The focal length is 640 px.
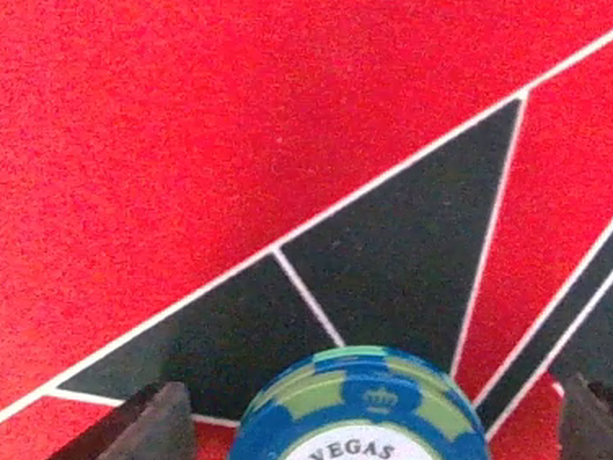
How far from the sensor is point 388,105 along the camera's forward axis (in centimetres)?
8.9

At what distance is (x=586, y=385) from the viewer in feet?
0.294

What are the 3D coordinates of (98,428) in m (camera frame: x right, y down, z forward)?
(-0.024, 0.023, 0.079)

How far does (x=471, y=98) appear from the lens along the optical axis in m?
0.089

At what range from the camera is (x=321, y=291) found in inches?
3.76

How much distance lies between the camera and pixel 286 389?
0.092m

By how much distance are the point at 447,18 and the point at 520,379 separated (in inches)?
2.21

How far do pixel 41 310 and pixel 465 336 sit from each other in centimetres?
6.3

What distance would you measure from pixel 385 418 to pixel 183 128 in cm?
4.9

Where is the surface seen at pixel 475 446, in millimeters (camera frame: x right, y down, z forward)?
(24, 31, 90)

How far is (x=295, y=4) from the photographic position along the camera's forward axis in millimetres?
87

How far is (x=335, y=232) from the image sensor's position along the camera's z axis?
0.307 feet

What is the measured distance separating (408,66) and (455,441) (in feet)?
0.175

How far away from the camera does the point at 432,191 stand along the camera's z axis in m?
0.092

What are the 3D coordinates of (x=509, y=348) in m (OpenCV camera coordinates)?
(0.032, 0.018, 0.097)

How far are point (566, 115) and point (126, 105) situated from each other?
0.207ft

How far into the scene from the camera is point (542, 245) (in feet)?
0.307

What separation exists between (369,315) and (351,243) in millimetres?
11
